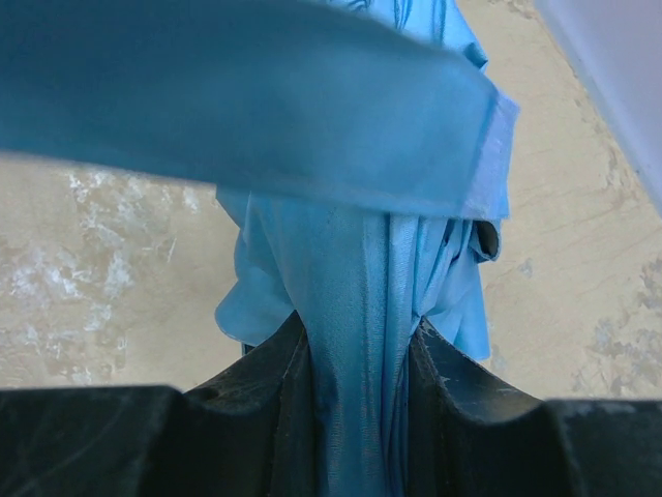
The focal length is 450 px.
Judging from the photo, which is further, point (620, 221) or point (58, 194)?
point (620, 221)

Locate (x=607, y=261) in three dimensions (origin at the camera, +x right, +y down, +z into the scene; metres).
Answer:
(0.282, 0.013, 0.434)

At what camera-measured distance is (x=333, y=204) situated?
0.314 feet

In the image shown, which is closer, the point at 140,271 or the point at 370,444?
the point at 370,444

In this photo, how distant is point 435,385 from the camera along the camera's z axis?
8.4cm

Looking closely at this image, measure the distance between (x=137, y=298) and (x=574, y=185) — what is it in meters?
0.41

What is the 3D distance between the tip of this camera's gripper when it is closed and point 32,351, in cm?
26.7

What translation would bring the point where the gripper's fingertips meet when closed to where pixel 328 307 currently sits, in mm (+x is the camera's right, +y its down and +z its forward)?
(-11, -15, -49)

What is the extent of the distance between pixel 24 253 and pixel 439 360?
31.5 cm

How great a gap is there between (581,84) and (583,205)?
0.13 metres

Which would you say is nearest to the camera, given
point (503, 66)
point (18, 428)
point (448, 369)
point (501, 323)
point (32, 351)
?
point (18, 428)

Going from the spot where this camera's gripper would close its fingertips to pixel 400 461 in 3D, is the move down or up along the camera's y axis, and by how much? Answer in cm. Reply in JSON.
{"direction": "down", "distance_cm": 2.0}

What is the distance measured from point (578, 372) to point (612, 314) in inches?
2.83

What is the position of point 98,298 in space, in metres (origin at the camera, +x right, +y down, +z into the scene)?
(-0.160, 0.035, 0.324)

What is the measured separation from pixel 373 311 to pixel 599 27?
0.49 meters

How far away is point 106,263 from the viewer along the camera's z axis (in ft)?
1.07

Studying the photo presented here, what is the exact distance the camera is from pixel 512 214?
0.41 metres

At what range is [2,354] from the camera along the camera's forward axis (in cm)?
30.7

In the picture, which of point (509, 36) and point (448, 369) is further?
point (509, 36)

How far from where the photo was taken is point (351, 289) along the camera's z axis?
9.6 cm

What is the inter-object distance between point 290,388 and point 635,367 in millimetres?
473

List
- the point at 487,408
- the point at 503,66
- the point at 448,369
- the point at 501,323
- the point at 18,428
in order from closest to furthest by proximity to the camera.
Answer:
the point at 18,428 < the point at 487,408 < the point at 448,369 < the point at 501,323 < the point at 503,66

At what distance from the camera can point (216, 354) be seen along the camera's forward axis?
33.7 cm

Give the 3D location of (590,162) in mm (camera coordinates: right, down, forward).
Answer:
(267, -89, 442)

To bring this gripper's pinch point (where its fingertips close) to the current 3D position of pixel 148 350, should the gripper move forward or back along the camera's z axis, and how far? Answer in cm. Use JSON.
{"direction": "forward", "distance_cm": 18.0}

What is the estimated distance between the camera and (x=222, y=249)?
347 millimetres

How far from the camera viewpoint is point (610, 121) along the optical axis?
1.495ft
